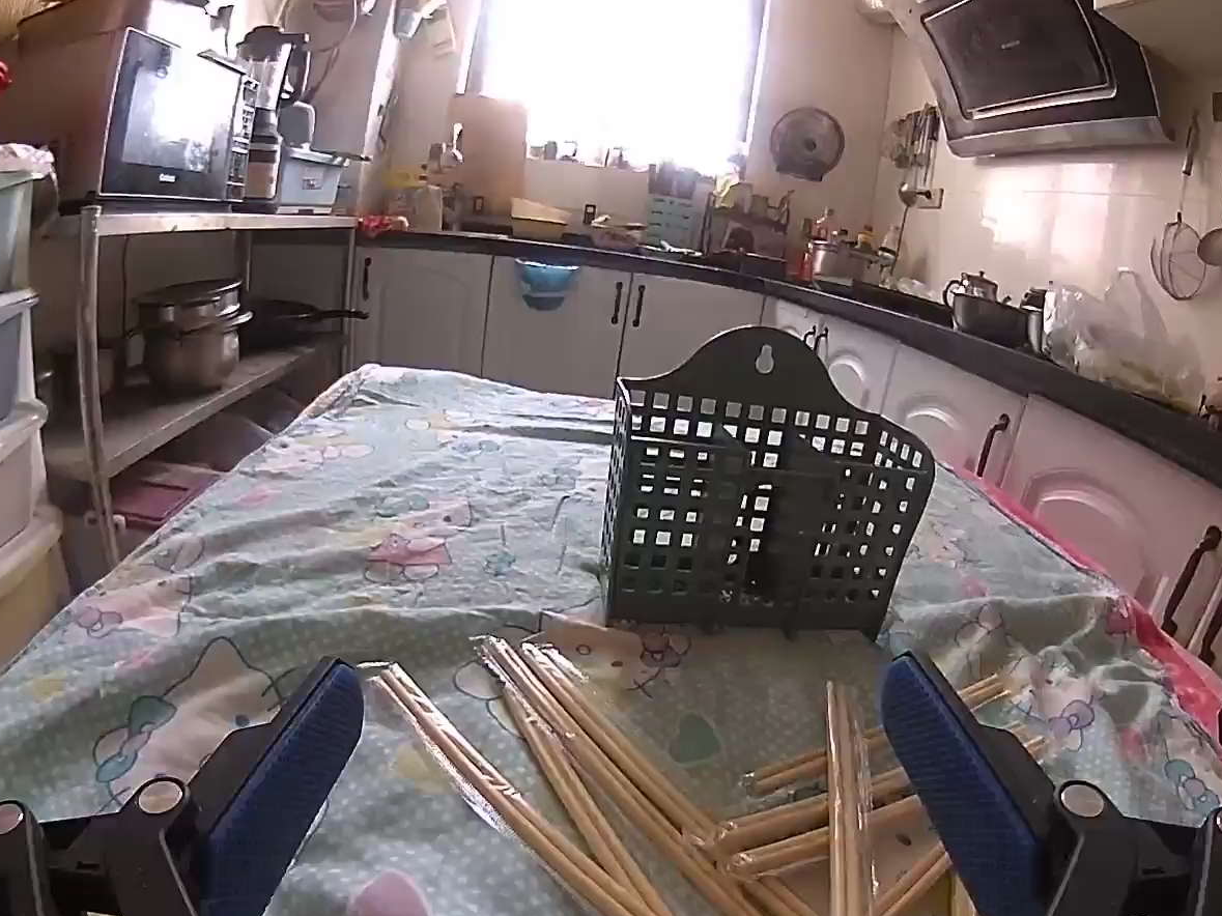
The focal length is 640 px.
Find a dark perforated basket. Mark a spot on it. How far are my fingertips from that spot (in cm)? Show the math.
Where the fingertips would meet: at (611, 661), depth ≈ 13.1 cm
Dark perforated basket: at (760, 504), depth ≈ 34.2 cm
Forward = object depth − fingertip depth = 34.2 − 13.1 = 21.1 cm
Right of the fingertips ≈ 8.0 cm
Down from the fingertips ≈ -2.9 cm
Straight-line distance = √(forward² + right² + down²) = √(21.1² + 8.0² + (-2.9)²) = 22.8 cm
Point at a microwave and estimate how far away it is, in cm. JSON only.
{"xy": [138, 116], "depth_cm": 62.3}
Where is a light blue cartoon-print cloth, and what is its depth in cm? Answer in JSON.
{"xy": [420, 513], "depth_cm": 43.0}
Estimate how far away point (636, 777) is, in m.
0.240
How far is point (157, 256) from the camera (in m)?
1.191
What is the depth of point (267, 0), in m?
1.265
